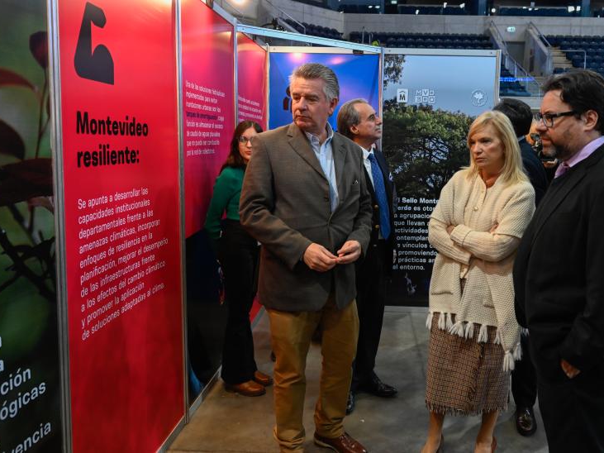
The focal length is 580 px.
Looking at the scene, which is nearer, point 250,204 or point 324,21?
point 250,204

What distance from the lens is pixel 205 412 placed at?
3004 mm

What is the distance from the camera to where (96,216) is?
5.97 ft

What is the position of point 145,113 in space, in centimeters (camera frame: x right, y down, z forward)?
(-60, -43, 220)

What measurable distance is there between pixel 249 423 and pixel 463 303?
4.17 feet

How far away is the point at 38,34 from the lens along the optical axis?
4.92 feet

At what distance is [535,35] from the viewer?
17284 mm

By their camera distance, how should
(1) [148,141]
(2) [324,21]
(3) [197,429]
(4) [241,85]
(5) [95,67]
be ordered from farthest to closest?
(2) [324,21] → (4) [241,85] → (3) [197,429] → (1) [148,141] → (5) [95,67]

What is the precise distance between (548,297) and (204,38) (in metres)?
2.13

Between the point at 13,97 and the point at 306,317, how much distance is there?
1.35 m

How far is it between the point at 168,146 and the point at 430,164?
2.72 m

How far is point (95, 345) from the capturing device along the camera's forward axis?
73.3 inches

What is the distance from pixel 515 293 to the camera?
1782 mm

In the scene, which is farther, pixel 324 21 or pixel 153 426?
pixel 324 21

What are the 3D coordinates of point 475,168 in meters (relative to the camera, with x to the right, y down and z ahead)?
(0.73, -0.24, 2.40)

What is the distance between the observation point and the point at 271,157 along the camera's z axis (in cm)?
227

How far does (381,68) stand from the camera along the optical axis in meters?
4.69

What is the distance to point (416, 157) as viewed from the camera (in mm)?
4645

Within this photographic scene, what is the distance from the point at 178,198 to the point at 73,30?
1028mm

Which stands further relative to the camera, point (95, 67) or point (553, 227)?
point (95, 67)

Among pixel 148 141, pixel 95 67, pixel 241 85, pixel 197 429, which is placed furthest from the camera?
pixel 241 85

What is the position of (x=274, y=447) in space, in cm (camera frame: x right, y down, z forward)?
(-13, 102, 266)

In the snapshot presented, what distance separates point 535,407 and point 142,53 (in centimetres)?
270
